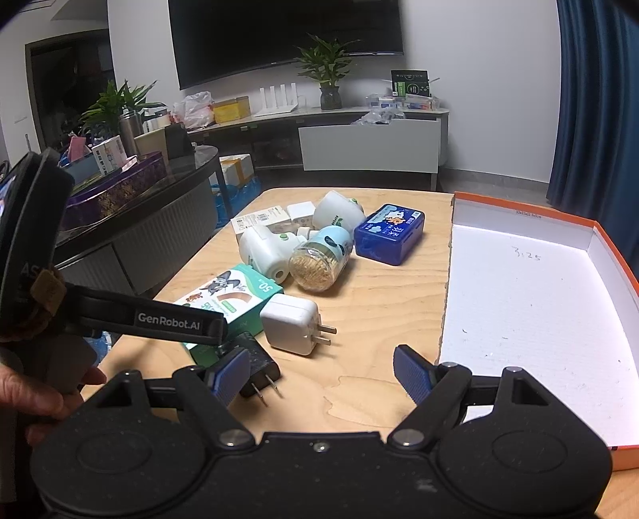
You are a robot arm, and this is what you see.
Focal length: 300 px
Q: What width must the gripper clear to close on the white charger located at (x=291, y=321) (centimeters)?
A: around 5.3 centimeters
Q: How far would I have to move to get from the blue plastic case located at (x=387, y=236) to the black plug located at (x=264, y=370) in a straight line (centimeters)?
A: around 18.6 centimeters
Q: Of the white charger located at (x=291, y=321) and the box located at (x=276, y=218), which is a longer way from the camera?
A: the box
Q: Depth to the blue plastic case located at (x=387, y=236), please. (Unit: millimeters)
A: around 307 millimeters
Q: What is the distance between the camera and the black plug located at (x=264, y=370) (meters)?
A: around 0.205 meters
